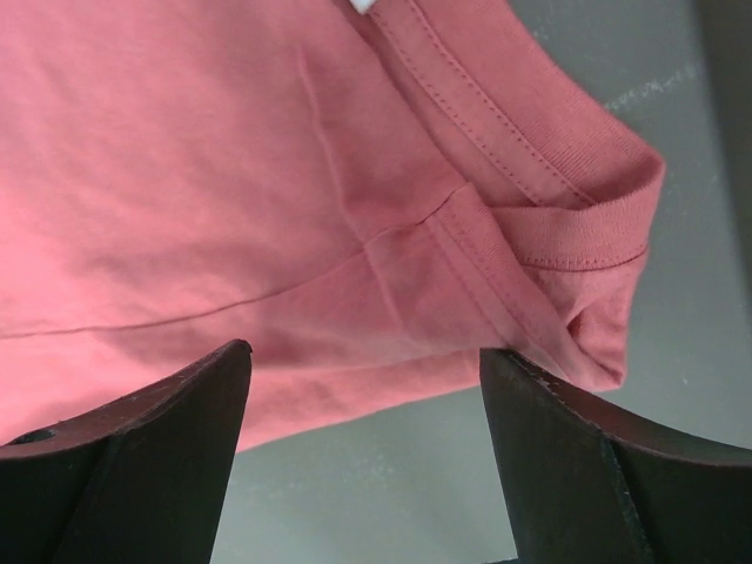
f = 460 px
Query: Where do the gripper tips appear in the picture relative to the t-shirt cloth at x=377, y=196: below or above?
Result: below
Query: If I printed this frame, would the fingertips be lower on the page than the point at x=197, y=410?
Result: no
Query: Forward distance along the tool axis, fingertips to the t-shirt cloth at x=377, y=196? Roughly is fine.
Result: 1 in
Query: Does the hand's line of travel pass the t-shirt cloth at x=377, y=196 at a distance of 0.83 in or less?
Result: no
